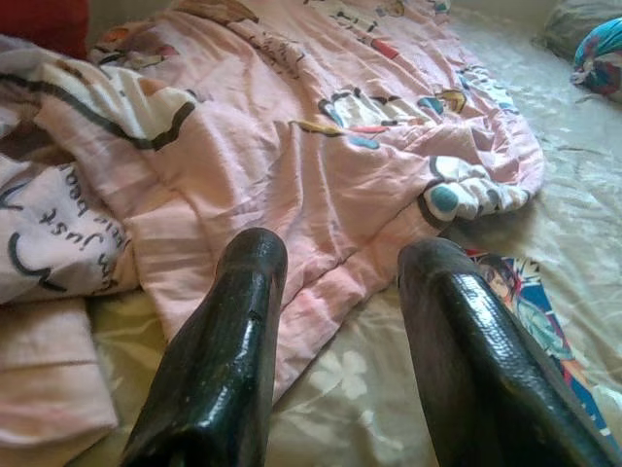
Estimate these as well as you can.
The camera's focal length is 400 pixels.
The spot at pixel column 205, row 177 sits 12.9 inches from the camera.
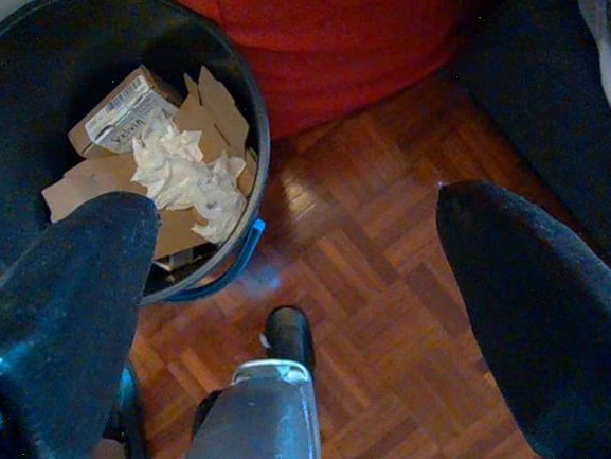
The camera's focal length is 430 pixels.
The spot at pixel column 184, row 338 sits 25.5 inches from the camera.
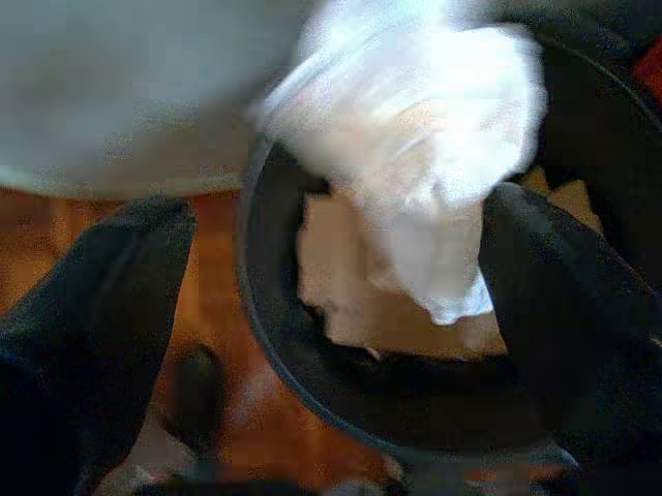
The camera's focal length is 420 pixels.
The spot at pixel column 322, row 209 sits 14.8 inches from the camera.
